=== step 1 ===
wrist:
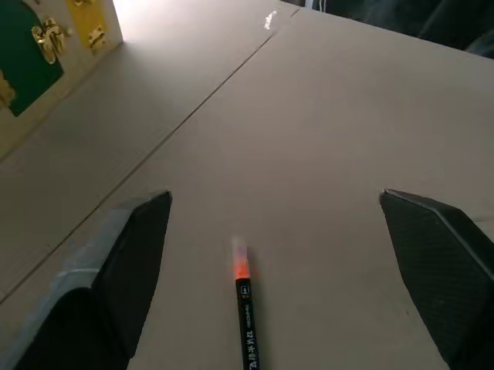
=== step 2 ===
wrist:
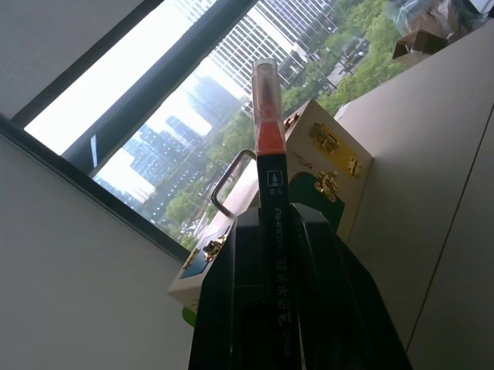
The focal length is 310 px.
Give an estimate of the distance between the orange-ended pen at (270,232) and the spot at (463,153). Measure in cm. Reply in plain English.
The distance from the orange-ended pen at (270,232) to the spot at (463,153) is 29.5 centimetres.
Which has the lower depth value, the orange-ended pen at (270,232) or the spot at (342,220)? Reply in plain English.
For the orange-ended pen at (270,232) versus the spot at (342,220), closer to the camera is the orange-ended pen at (270,232).
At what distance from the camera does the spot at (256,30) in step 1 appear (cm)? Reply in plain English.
The depth of the spot at (256,30) in step 1 is 40.4 centimetres.
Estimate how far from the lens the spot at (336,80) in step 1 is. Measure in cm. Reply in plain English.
The distance from the camera to the spot at (336,80) in step 1 comes out to 35.2 centimetres.
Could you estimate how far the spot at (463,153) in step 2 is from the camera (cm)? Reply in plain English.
The image puts the spot at (463,153) in step 2 at a depth of 29.3 centimetres.
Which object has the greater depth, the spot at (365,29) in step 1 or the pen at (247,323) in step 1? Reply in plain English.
Comparing the spot at (365,29) in step 1 with the pen at (247,323) in step 1, the object at greater depth is the spot at (365,29) in step 1.
